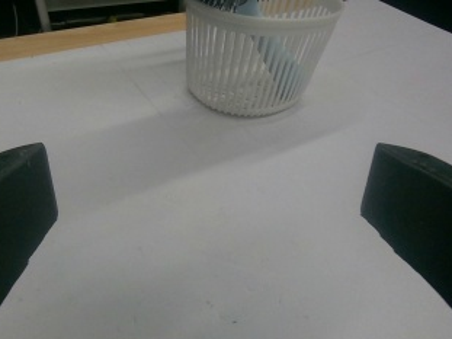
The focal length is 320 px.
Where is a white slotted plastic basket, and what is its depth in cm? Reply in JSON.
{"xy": [253, 53], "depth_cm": 25.0}
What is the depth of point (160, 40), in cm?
40.2
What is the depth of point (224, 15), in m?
0.23
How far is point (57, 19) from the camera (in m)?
1.70
